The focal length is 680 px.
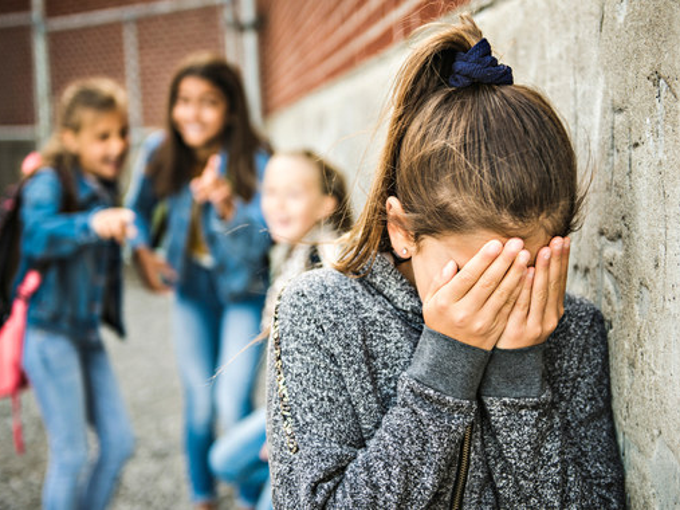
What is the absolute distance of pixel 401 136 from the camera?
132 centimetres

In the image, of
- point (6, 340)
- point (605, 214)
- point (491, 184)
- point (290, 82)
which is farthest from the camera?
point (290, 82)

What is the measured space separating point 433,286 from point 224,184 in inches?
82.4

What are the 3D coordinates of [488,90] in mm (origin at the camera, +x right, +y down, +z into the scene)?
(273, -301, 1235)

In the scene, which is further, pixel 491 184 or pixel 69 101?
pixel 69 101

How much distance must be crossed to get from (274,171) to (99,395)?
119 centimetres

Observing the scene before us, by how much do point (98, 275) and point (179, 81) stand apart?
3.50 feet

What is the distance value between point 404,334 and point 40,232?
186 cm

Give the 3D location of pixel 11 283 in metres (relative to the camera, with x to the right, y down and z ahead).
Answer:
(-1.33, 0.12, 2.78)

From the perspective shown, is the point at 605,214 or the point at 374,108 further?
the point at 374,108

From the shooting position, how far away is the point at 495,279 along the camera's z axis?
3.80 ft

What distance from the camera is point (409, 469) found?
1.20 m

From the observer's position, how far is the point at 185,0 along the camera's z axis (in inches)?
436

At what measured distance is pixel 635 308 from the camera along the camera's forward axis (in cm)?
133

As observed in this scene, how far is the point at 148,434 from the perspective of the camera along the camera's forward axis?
163 inches

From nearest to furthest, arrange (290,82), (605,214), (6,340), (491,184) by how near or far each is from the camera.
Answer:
(491,184), (605,214), (6,340), (290,82)

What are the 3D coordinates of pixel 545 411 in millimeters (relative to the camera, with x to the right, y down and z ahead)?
(383, 292, 1256)

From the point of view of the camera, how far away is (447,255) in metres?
1.24

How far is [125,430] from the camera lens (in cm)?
286

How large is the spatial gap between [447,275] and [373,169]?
1.29ft

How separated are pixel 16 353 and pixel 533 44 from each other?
2.23 m

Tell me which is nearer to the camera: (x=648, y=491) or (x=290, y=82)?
(x=648, y=491)

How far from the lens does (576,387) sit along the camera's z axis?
1396 millimetres
